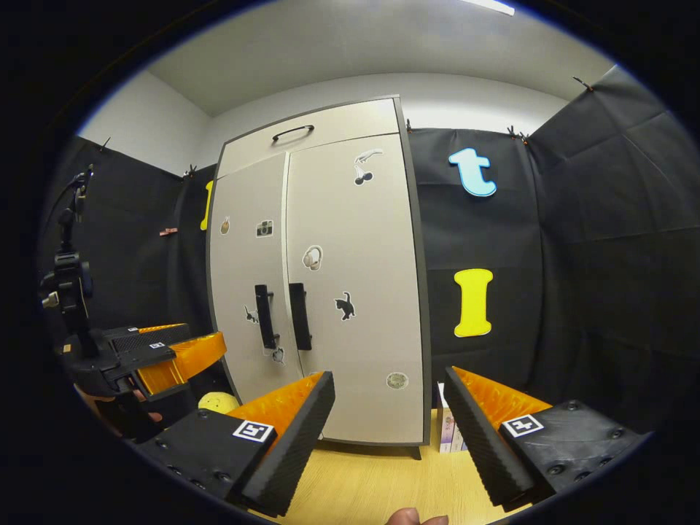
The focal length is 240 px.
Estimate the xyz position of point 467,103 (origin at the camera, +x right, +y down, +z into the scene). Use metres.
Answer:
(0.630, -1.076, 0.930)

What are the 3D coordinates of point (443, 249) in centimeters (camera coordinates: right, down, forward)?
(38.3, -6.1, 90.2)

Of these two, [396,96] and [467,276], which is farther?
[467,276]

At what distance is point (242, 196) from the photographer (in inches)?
20.68

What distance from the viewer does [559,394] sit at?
0.535 metres

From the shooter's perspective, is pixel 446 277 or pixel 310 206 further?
pixel 446 277

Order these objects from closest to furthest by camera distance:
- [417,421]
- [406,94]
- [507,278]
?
[417,421] < [507,278] < [406,94]

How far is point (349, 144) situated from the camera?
1.527 feet

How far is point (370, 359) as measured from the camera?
1.414 ft

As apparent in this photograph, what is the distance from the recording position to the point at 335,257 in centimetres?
45.6

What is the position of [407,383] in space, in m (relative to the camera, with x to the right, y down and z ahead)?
(0.110, 0.283, 0.411)

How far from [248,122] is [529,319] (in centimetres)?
218.6

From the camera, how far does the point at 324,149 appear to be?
1.574 ft

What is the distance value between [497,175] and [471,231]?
0.364 metres

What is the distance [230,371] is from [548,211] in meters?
1.372

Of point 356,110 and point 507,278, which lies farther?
point 507,278

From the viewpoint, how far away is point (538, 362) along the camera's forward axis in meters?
0.742

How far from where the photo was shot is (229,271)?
52.1 cm

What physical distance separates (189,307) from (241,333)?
936 millimetres

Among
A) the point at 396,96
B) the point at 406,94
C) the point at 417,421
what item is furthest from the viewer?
the point at 406,94

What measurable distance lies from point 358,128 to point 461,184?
642mm

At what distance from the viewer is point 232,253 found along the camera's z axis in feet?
1.710

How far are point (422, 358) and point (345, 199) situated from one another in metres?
0.393
